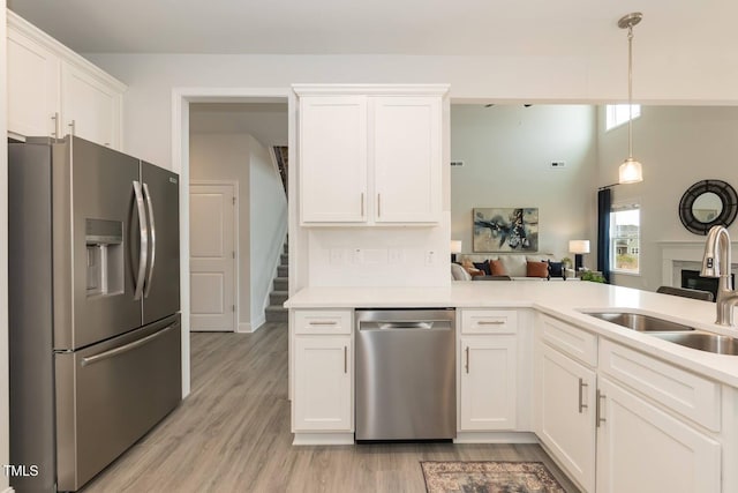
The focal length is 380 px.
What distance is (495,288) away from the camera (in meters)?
2.88

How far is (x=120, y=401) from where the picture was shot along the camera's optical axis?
2.07 meters

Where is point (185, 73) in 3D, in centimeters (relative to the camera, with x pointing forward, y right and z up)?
(293, -144, 135)

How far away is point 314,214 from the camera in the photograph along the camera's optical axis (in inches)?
102

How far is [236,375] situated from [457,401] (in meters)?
2.18

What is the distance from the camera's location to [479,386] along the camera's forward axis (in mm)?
2270

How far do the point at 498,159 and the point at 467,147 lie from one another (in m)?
0.78

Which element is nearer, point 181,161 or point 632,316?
point 632,316

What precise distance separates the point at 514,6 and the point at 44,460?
350 centimetres

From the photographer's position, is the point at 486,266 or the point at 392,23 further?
the point at 486,266

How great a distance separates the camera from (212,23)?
8.20 feet

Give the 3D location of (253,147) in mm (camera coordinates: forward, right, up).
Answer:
(5215, -1610, 1378)

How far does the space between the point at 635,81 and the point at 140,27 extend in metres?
3.69

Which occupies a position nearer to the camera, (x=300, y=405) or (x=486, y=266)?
(x=300, y=405)

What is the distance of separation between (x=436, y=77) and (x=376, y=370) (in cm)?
223

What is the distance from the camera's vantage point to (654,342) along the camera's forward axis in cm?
135

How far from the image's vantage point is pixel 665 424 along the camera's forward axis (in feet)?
4.17

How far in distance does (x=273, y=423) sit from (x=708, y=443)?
2.32 metres

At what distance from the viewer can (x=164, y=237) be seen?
250cm

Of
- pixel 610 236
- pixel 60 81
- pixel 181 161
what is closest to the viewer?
pixel 60 81

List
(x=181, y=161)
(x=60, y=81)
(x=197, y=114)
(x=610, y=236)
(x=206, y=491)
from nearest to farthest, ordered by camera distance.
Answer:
1. (x=206, y=491)
2. (x=60, y=81)
3. (x=181, y=161)
4. (x=197, y=114)
5. (x=610, y=236)

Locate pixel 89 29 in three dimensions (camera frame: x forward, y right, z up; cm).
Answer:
(257, -191, 148)

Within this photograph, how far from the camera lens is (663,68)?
295cm
